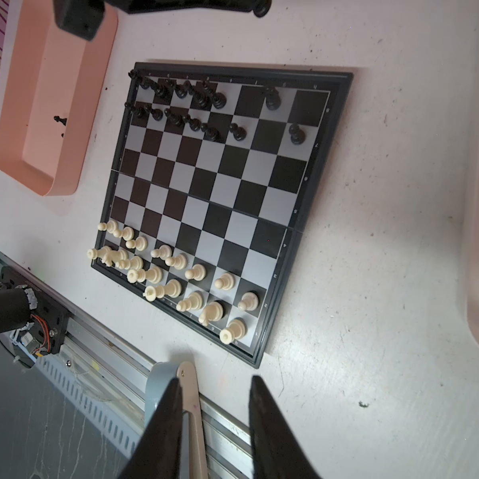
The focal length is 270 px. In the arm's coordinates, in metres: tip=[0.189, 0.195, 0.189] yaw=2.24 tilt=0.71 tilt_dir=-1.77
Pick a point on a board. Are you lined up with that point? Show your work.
Board: pixel (219, 198)
Going straight down, the gripper lands at: (303, 306)
Error right in the image ≈ -0.074 m
Error up in the image ≈ 0.098 m
Image right, in the arm's axes = (cos(yaw), sin(yaw)) = (cos(2.24), sin(2.24)) = (-0.620, 0.784)
Image up, in the arm's axes = (-sin(yaw), cos(yaw)) = (-0.784, -0.620)
Move = error right * image right + error up * image up = -0.074 * (-0.620, 0.784) + 0.098 * (-0.784, -0.620) = (-0.031, -0.119) m
Target = tip + move = (0.189, 0.195) + (-0.031, -0.119) = (0.158, 0.076) m
Distance to move = sqrt((-0.031)^2 + (-0.119)^2) = 0.123 m
Lined up (within 0.02 m)? 0.123 >= 0.02, so no
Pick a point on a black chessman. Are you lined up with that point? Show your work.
Black chessman: pixel (270, 92)
Going straight down, the gripper lands at: (303, 306)
Error right in the image ≈ -0.016 m
Error up in the image ≈ 0.177 m
Image right, in the arm's axes = (cos(yaw), sin(yaw)) = (cos(2.24), sin(2.24)) = (-0.620, 0.784)
Image up, in the arm's axes = (-sin(yaw), cos(yaw)) = (-0.784, -0.620)
Move = error right * image right + error up * image up = -0.016 * (-0.620, 0.784) + 0.177 * (-0.784, -0.620) = (-0.129, -0.122) m
Target = tip + move = (0.189, 0.195) + (-0.129, -0.122) = (0.060, 0.073) m
Distance to move = sqrt((-0.129)^2 + (-0.122)^2) = 0.178 m
Lined up (within 0.02 m)? 0.178 >= 0.02, so no
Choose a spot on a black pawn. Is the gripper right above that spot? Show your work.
Black pawn: pixel (238, 130)
Going straight down, the gripper lands at: (303, 306)
Error right in the image ≈ -0.047 m
Error up in the image ≈ 0.153 m
Image right, in the arm's axes = (cos(yaw), sin(yaw)) = (cos(2.24), sin(2.24)) = (-0.620, 0.784)
Image up, in the arm's axes = (-sin(yaw), cos(yaw)) = (-0.784, -0.620)
Move = error right * image right + error up * image up = -0.047 * (-0.620, 0.784) + 0.153 * (-0.784, -0.620) = (-0.091, -0.132) m
Target = tip + move = (0.189, 0.195) + (-0.091, -0.132) = (0.098, 0.063) m
Distance to move = sqrt((-0.091)^2 + (-0.132)^2) = 0.160 m
Lined up (within 0.02 m)? 0.160 >= 0.02, so no
